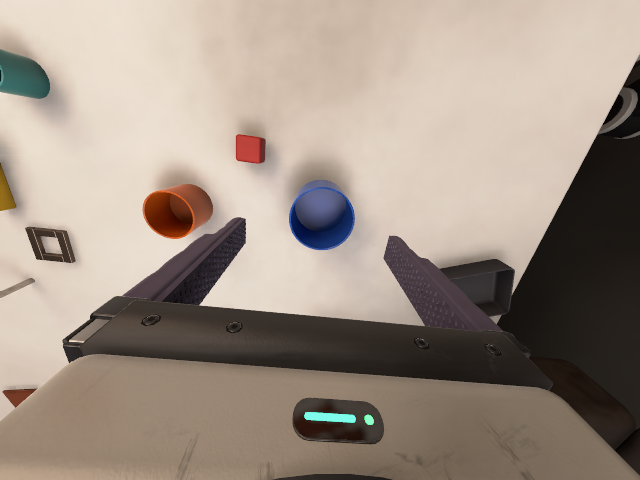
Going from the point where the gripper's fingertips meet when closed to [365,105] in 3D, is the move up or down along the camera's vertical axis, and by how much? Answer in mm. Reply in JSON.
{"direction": "up", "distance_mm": 192}

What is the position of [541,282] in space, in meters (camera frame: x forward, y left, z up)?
(1.146, -1.117, -0.214)

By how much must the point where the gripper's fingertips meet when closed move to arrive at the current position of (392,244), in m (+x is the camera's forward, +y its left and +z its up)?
(-0.011, -0.065, -0.005)

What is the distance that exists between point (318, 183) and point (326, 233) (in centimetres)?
9.1

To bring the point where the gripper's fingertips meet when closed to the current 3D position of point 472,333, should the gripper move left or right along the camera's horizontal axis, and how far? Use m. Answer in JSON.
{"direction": "right", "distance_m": 0.056}

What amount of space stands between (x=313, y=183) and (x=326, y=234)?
8.8 cm

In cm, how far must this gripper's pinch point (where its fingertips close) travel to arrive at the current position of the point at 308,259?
21.1

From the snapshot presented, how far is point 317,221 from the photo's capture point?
1.266ft

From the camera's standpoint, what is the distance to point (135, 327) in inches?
2.51

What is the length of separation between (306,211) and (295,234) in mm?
74

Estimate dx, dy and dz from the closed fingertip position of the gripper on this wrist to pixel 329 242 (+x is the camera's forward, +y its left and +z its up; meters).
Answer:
(0.135, -0.017, -0.005)

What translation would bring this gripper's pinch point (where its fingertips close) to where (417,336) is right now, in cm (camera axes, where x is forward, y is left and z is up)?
(-13.3, -3.5, -3.3)

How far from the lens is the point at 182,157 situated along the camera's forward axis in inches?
13.66

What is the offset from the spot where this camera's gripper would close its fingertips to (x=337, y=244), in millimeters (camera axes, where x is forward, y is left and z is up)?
(116, -27, -7)

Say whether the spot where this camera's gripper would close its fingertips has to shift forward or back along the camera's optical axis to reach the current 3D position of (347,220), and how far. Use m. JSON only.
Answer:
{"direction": "forward", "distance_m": 0.143}

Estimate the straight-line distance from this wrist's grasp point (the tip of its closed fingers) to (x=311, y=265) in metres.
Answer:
0.218

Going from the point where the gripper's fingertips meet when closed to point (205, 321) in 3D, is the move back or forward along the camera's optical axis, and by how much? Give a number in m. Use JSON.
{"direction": "back", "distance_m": 0.139}

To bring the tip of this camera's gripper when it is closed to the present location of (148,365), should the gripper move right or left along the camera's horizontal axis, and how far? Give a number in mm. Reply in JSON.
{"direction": "left", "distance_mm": 38}

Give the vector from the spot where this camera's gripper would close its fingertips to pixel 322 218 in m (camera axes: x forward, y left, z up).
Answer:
(0.176, -0.007, 0.036)

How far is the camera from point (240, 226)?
18.4 cm
